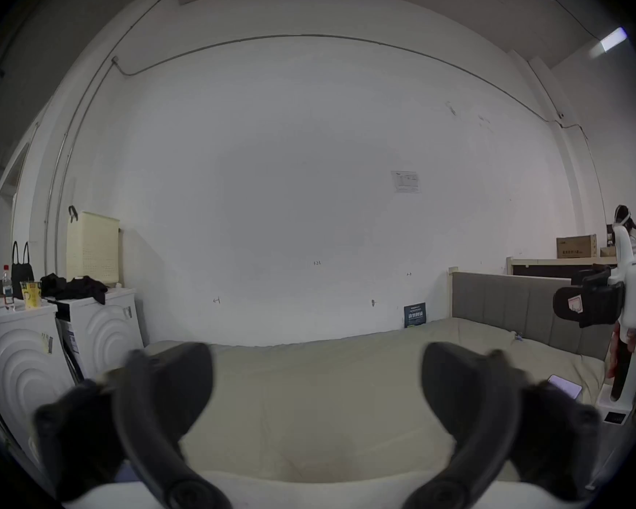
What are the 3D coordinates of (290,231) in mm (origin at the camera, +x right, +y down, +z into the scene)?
(-167, -136, 1227)

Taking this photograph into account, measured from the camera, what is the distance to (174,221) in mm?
1153

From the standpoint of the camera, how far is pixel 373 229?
1278 mm

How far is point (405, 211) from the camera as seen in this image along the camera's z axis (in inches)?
51.35

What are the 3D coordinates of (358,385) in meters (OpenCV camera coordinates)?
(0.152, 0.487, 0.666)

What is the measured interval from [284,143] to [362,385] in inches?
55.30

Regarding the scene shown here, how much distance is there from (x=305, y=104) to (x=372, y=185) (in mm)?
789

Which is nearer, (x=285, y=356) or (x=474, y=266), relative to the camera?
(x=285, y=356)

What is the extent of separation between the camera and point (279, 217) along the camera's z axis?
122.3 centimetres

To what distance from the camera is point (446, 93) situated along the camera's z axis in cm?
140.3

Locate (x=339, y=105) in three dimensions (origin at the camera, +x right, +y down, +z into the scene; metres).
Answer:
(0.160, -1.107, 1.279)

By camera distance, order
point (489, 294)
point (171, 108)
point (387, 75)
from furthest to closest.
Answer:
point (387, 75), point (171, 108), point (489, 294)

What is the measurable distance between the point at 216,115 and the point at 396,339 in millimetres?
1918

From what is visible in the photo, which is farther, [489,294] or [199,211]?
[199,211]

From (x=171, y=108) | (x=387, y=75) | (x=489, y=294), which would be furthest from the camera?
(x=387, y=75)

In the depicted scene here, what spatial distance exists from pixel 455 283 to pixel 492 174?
1.236 m

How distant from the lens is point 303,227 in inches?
48.64

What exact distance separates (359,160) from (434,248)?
80.6 cm

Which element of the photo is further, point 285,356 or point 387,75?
point 387,75

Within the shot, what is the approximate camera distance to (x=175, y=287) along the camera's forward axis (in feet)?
3.751

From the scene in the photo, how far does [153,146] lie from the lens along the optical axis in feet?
3.724

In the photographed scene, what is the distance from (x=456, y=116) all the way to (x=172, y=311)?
2874mm

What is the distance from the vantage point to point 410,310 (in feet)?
4.227
